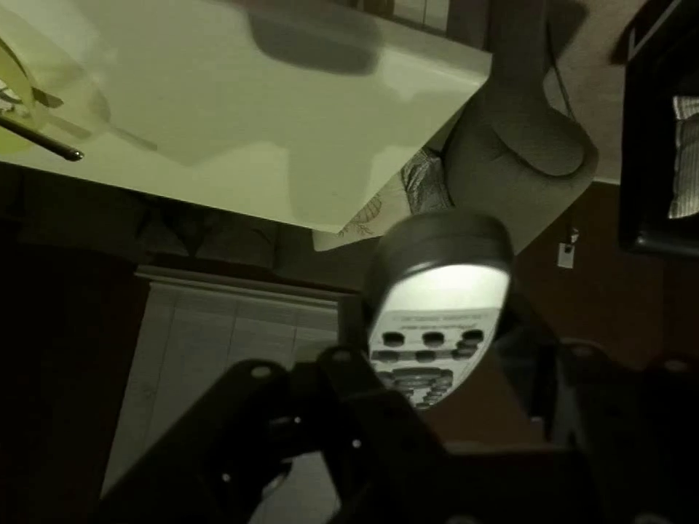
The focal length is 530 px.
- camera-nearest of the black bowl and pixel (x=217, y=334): Not in view.
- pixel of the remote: (x=441, y=309)
